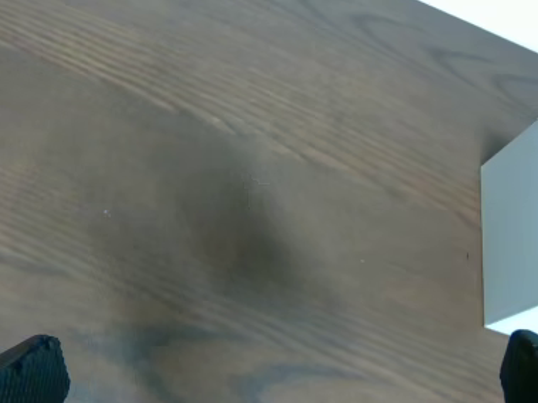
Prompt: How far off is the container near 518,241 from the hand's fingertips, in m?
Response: 0.384 m

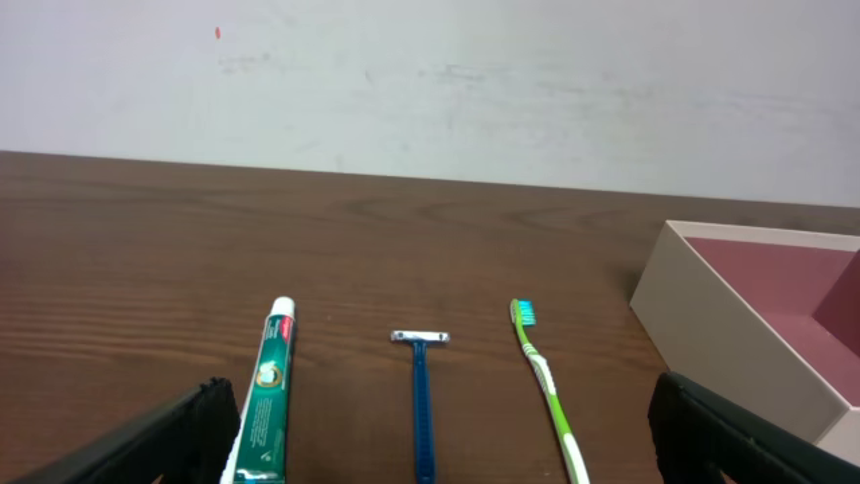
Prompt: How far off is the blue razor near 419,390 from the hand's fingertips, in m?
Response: 0.217 m

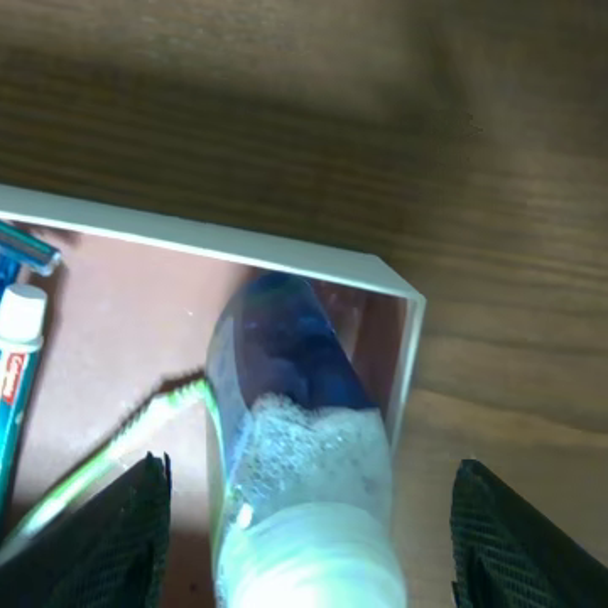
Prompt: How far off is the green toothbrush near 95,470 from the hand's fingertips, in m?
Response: 0.180 m

